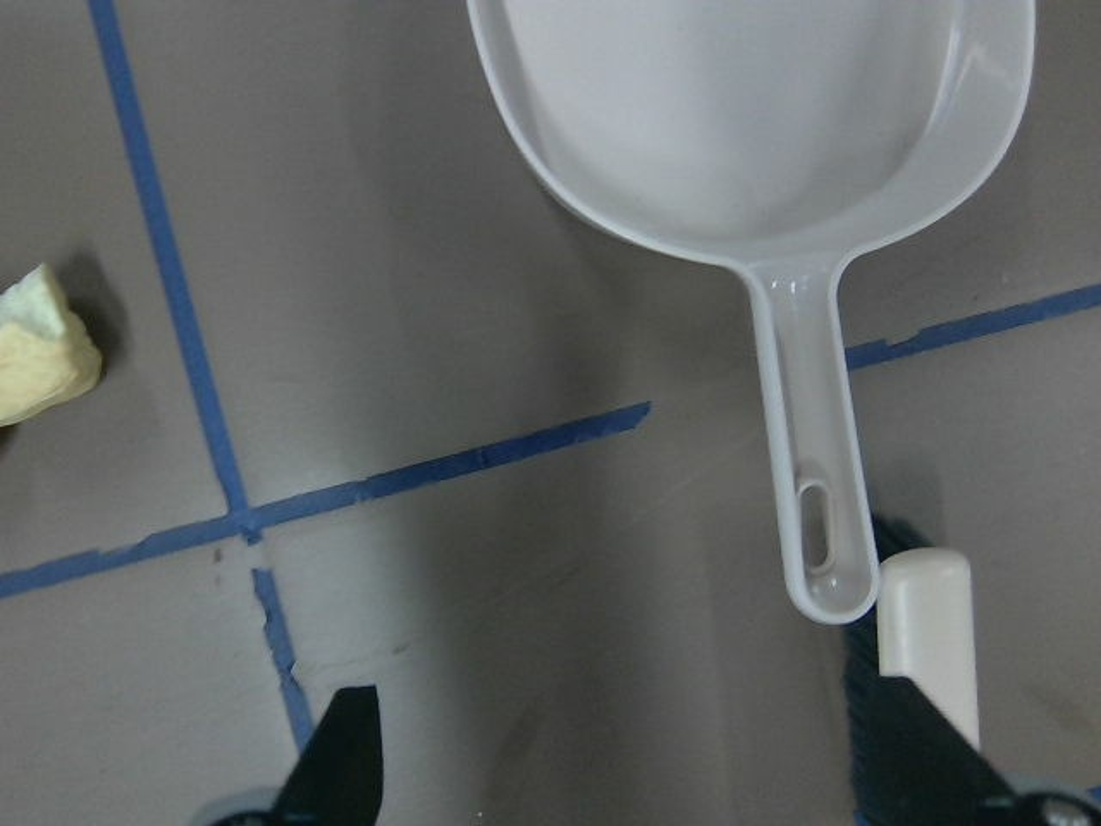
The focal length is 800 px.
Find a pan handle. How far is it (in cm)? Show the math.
Pixel: (828, 546)
Opposite edges: (790, 259), (842, 622)
Span in pixels = sqrt((842 - 790)^2 + (622 - 259)^2) = 367 px
Actual span ≈ 13.1 cm
Depth = focal length * actual span / span in pixels = 800 * 13.1 / 367 = 28.6 cm
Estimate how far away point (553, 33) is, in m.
0.337
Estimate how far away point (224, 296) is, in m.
0.340
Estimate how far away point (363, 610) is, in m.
0.355
